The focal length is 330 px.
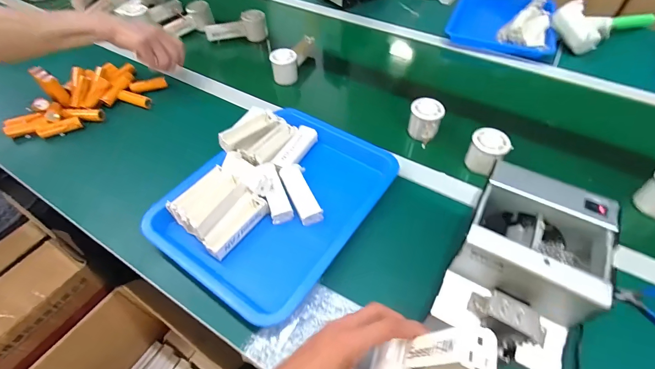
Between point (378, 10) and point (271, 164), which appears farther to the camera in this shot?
point (378, 10)

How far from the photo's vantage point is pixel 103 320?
2.495 feet

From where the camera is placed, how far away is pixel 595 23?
0.833 meters

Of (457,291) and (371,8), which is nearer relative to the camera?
(457,291)

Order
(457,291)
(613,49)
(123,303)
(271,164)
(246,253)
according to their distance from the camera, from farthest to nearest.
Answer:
(613,49), (123,303), (271,164), (246,253), (457,291)

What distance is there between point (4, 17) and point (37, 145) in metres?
0.318

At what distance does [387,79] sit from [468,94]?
0.941 feet

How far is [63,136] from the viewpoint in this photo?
0.649 meters

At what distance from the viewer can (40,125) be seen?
640 mm

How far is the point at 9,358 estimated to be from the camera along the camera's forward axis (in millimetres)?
653

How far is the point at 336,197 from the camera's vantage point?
1.723 feet

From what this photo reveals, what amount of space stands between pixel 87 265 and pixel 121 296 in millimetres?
104

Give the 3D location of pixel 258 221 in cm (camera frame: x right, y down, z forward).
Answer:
(-10.1, 5.5, 48.2)

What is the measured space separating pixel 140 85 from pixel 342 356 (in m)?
0.703

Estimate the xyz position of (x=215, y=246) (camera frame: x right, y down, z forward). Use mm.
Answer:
(-158, 87, 462)

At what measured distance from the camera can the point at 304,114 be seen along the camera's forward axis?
2.038ft

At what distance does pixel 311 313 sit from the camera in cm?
41.1

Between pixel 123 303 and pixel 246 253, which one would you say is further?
pixel 123 303

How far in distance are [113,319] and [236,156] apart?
0.563 metres

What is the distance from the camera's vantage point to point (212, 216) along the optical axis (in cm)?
45.3

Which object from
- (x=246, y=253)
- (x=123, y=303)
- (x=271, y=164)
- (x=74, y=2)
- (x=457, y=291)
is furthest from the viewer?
(x=74, y=2)

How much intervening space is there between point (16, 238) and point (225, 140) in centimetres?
58.8

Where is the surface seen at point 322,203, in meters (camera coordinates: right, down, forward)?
(-0.007, 0.030, 0.518)
